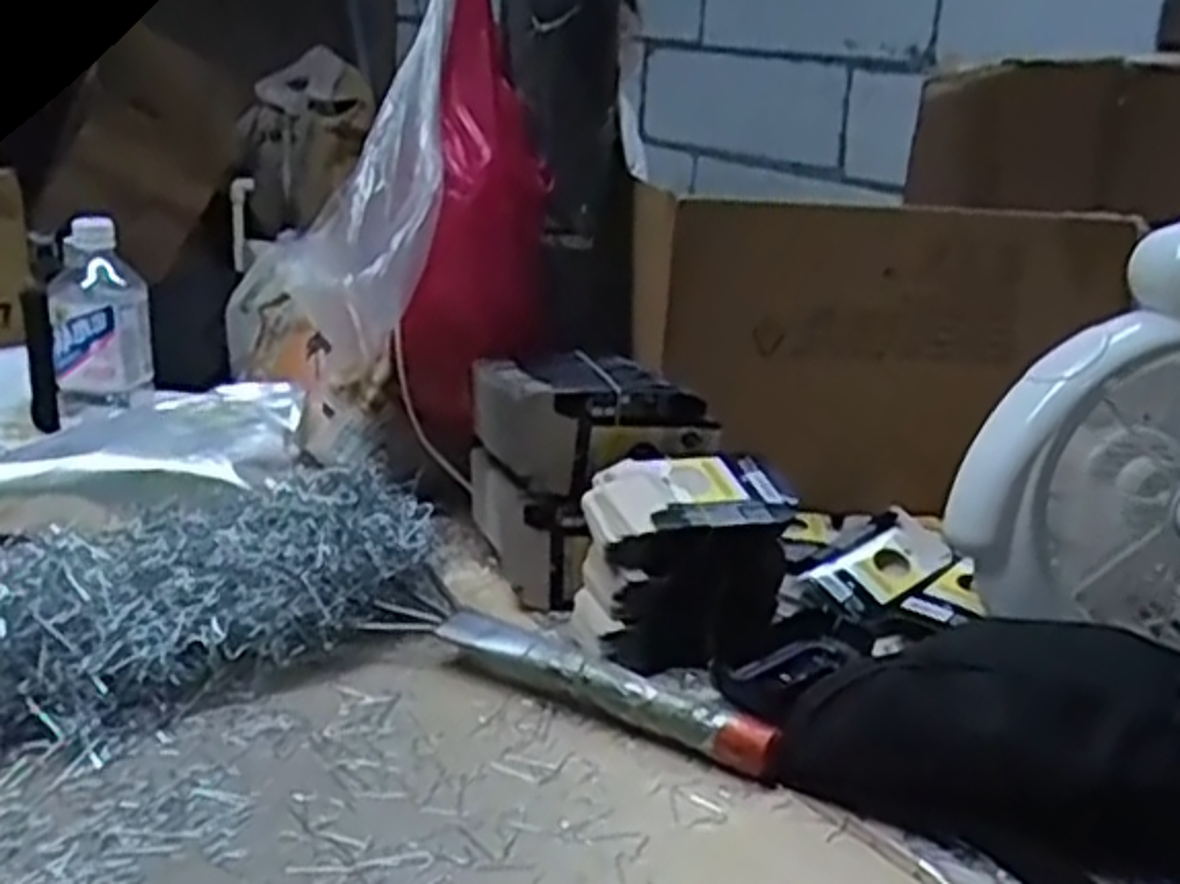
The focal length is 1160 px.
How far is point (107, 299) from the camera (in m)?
0.92
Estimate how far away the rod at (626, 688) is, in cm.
64.9
